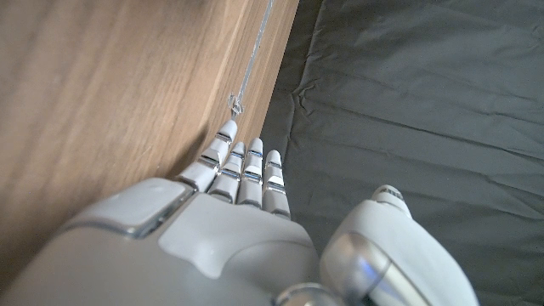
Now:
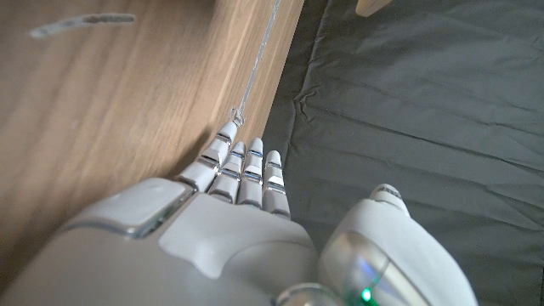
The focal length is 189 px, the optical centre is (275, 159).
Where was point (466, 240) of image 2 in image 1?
[469, 231]
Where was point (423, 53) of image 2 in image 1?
[422, 45]
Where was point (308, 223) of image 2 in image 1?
[310, 217]
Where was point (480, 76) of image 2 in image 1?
[480, 66]
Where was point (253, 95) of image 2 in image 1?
[252, 85]
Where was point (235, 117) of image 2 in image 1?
[234, 105]
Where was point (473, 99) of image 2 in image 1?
[473, 89]
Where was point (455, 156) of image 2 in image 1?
[456, 147]
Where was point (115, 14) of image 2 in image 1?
out of view
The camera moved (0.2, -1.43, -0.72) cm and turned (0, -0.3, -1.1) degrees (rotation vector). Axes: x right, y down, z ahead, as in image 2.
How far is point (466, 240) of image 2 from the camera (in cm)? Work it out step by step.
Match in image 1: (469, 231)
Lens distortion: small, but non-square pixels can throw off triangulation
Depth by eye ≈ 50.9 cm
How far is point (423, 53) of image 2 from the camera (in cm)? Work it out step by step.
Match in image 1: (422, 45)
Lens distortion: small, but non-square pixels can throw off triangulation
Depth by eye ≈ 58.8 cm
